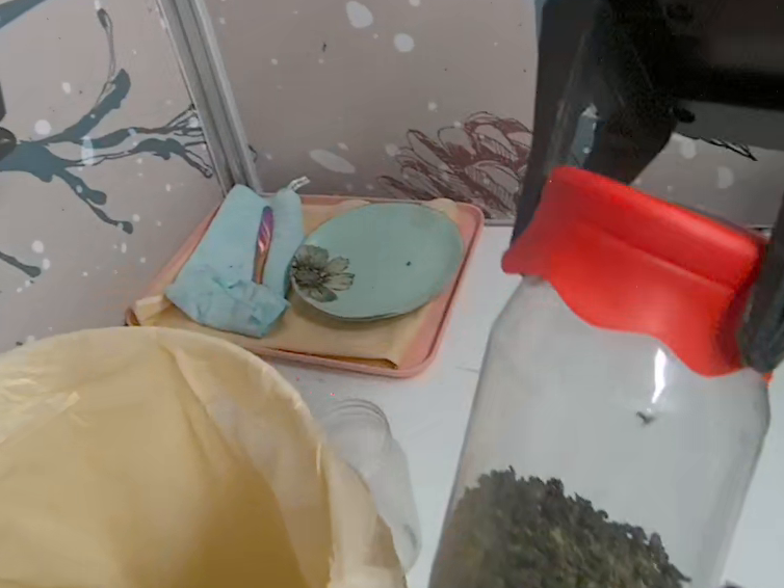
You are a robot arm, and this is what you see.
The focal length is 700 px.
Between the jar located at [617, 423] and the teal plate located at [381, 259], which is wider in real life?

the teal plate

Move the jar located at [617, 423], not the camera: which way, horizontally, gets it centred in the image?

left

is the pink tray located at [422, 354] closer to the camera than the jar located at [617, 423] or farther? one word please

farther

For the teal plate located at [381, 259] to reach the jar located at [617, 423], which depth direction relative to the camera is needed: farther or closer?

closer

